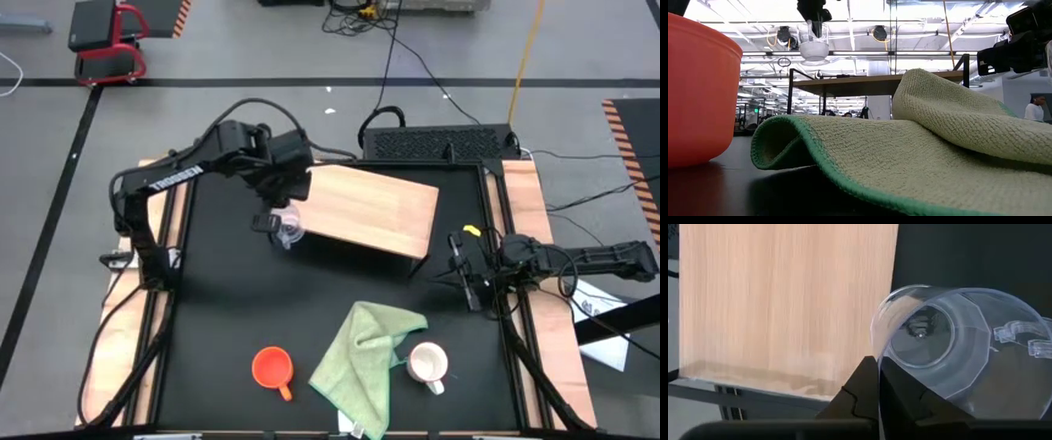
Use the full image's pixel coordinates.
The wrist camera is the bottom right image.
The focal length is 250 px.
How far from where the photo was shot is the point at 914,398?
2.72 inches

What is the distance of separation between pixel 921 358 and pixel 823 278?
0.108 metres

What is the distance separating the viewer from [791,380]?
23.4cm

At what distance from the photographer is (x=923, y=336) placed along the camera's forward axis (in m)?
0.173

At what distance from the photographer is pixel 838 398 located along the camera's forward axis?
69mm

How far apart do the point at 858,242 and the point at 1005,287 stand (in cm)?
23.5

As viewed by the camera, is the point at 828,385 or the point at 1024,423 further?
the point at 828,385

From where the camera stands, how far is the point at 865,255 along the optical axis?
21.1 centimetres

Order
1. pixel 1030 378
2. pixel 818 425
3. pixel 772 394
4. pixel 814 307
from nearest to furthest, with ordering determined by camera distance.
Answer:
1. pixel 818 425
2. pixel 1030 378
3. pixel 814 307
4. pixel 772 394

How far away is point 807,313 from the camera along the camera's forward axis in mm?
223

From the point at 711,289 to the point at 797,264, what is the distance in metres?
0.088

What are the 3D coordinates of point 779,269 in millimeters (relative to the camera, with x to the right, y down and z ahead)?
(-71, -56, 220)

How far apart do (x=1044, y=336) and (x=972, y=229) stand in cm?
25.3

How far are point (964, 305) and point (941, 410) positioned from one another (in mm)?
109

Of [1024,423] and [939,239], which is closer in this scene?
[1024,423]

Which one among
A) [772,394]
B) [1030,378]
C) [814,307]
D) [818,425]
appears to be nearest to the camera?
[818,425]

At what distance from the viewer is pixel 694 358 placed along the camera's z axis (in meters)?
0.246

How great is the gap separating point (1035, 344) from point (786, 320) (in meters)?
0.184

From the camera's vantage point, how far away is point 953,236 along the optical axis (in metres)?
0.337

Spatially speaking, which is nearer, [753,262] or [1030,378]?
[1030,378]

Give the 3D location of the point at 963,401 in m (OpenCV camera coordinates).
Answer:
(0.060, 0.040, 0.149)

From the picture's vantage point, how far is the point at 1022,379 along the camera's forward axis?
13.7 cm

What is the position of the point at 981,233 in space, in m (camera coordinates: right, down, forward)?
(0.159, -0.130, 0.332)
